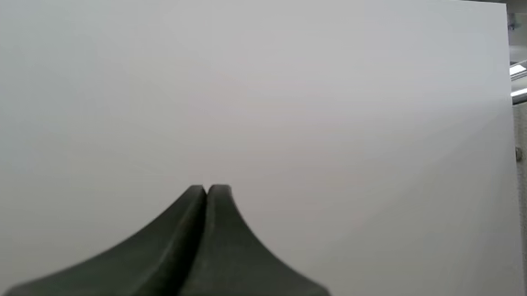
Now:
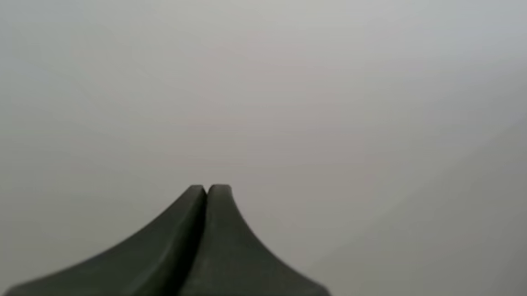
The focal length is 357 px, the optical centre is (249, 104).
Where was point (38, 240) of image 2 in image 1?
[77, 253]
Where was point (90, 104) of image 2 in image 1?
[124, 142]
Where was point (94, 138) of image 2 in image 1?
[125, 170]
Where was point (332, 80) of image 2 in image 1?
[307, 122]
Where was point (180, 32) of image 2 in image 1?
[193, 88]
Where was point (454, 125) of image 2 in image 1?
[404, 156]
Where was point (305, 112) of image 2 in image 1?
[287, 147]
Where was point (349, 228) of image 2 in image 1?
[327, 241]
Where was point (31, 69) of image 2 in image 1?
[82, 116]
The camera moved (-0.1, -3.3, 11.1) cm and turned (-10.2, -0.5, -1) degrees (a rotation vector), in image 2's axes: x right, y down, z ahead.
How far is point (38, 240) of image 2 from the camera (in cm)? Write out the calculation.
In image 1: (77, 253)
Lens distortion: small
With the camera's turn undone = (77, 253) rotated by (10.2, 0.5, 1) degrees = (88, 180)
Shift in y = 180 − 240 = -60 px
Pixels from centre = 180 − 104 = 76 px
Depth = (focal length × move down − pixels from centre × move ahead) ÷ shift = (357 × (-3.3) − 76 × 11.1) ÷ (-60) = (-1178.1 − 843.6) ÷ (-60) = -2021.7 ÷ (-60) = 33.7 cm
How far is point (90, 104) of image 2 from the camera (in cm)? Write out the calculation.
In image 1: (124, 142)
Lens distortion: small
With the camera's turn undone = (124, 142) rotated by (10.2, 0.5, 1) degrees = (128, 76)
Shift in x = 128 − 90 = 38 px
Pixels from centre = 128 − 249 = -121 px
Depth = (focal length × move right − pixels from centre × move ahead) ÷ shift = (357 × (-0.1) − (-121) × 11.1) ÷ 38 = (-35.7 − (-1343.1)) ÷ 38 = 1307.4 ÷ 38 = 34.4 cm
